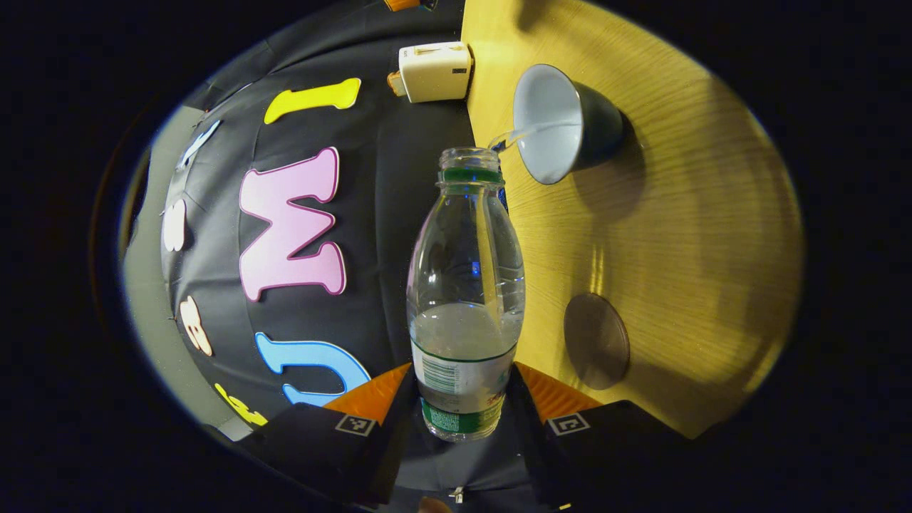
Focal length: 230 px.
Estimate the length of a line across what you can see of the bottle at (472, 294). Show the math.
True size ≈ 5.5 cm
Edges: (407, 294), (524, 294)
Size in pixels = 524 − 407 = 117 px
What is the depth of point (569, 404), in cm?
8.0
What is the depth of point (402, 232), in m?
0.438
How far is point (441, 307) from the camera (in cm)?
9.5
